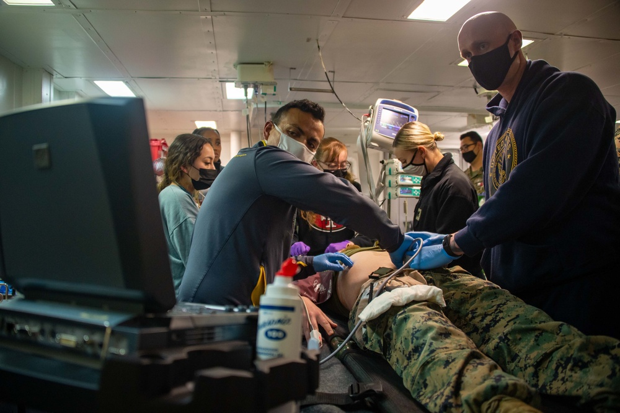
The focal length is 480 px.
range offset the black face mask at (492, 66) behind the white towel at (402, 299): 19.5 cm
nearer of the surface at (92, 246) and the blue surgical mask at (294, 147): the surface at (92, 246)
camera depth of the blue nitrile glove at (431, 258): 141.6 cm
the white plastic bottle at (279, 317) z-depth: 73.0 cm
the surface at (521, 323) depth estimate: 116.0 cm
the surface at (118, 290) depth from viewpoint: 72.8 cm
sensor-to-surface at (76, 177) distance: 71.4 cm
